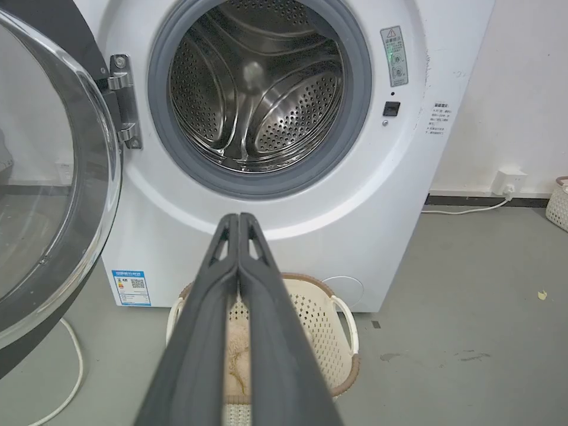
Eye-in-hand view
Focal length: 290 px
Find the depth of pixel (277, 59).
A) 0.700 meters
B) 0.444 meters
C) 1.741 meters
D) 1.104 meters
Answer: A
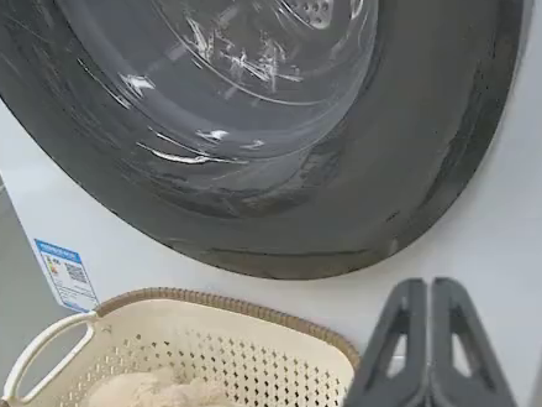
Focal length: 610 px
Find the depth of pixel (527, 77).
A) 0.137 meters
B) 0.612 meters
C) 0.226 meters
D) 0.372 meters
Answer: D
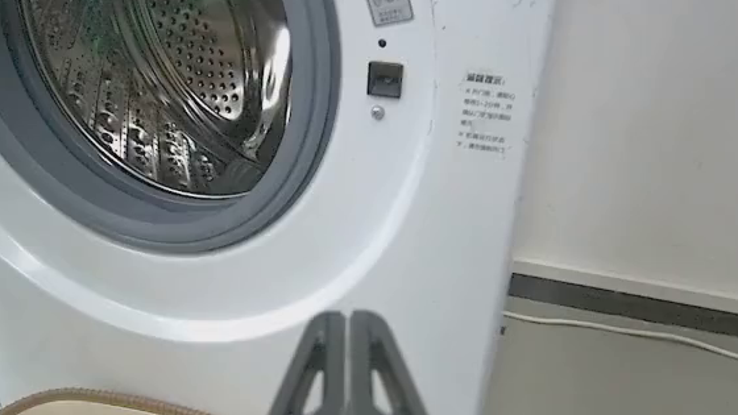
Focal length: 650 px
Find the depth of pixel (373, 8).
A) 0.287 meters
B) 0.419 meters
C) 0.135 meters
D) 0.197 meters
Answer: B
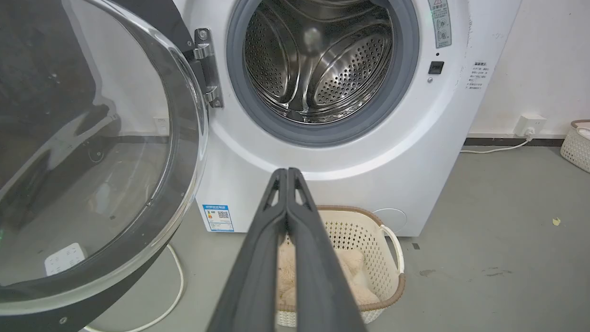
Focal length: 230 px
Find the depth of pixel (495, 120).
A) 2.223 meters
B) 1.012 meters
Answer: B
